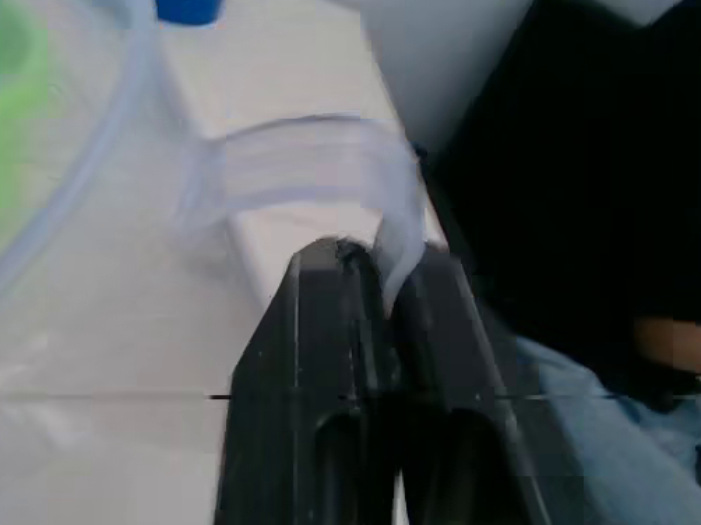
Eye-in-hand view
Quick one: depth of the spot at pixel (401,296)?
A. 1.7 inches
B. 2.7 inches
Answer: B
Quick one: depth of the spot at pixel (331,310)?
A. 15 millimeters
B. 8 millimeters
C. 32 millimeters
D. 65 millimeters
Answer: D
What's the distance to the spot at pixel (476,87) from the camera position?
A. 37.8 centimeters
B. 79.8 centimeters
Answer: B
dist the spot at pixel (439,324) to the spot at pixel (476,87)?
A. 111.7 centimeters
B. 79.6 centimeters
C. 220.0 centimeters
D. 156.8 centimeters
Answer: B
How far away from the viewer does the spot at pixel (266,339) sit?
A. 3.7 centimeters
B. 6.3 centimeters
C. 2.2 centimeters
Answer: B
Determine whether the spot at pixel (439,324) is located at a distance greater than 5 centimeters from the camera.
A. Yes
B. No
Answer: A
